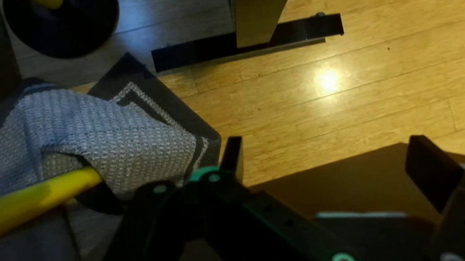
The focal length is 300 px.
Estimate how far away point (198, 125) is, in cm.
111.7
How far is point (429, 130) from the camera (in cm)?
121.6
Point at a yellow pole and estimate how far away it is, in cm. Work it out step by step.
Pixel: (50, 196)
Endpoints: (39, 183), (51, 208)
Apparent size = sqrt((51 - 39)**2 + (208 - 183)**2) = 28 px
Actual size ~ 6.1 cm
Distance = focal length * actual size / apparent size = 300 * 6.1 / 28 = 65.4 cm
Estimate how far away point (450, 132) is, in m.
1.225
